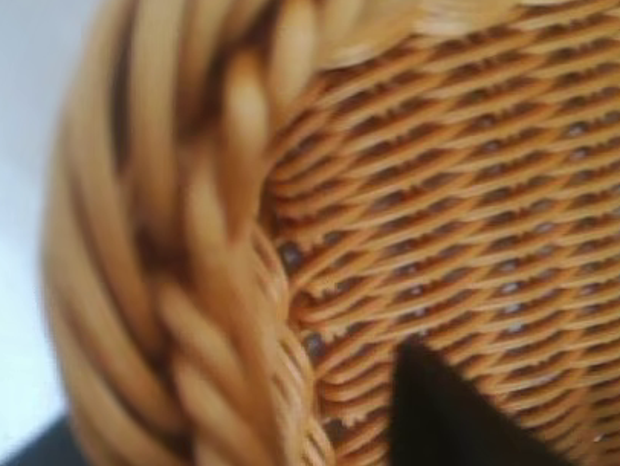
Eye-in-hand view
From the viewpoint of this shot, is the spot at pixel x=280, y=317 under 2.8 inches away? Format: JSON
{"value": false}
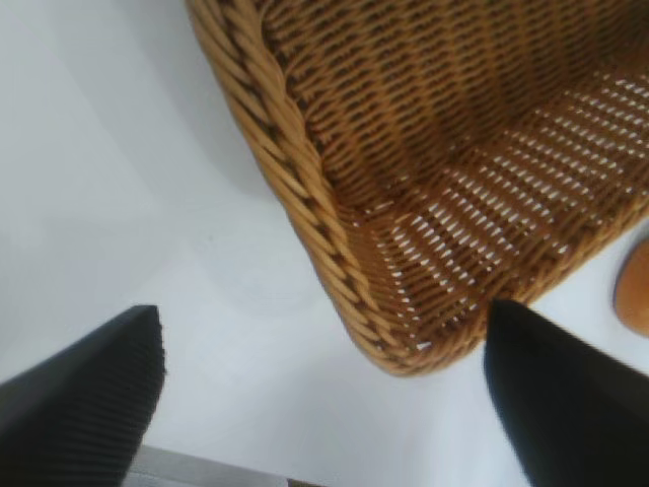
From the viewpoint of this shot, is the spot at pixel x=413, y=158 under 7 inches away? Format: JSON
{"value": false}
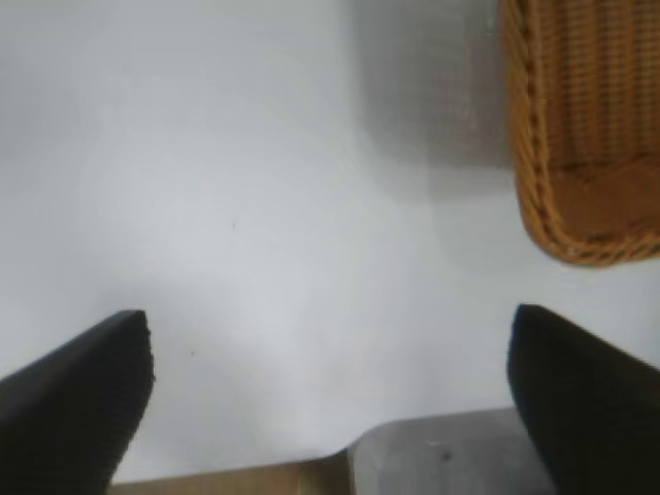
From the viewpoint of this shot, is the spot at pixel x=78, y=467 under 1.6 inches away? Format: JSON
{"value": false}
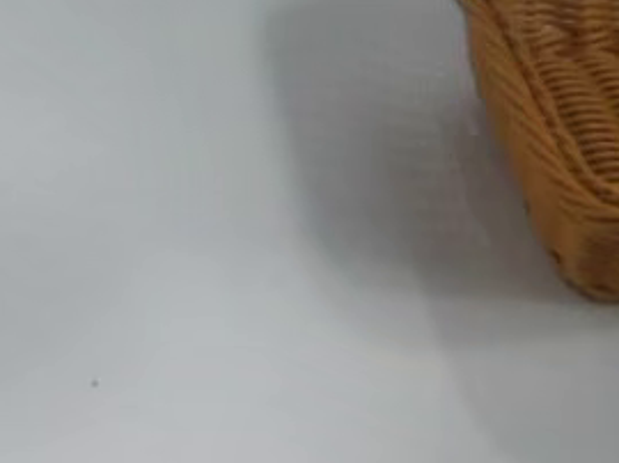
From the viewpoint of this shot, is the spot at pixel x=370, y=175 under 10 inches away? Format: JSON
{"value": false}
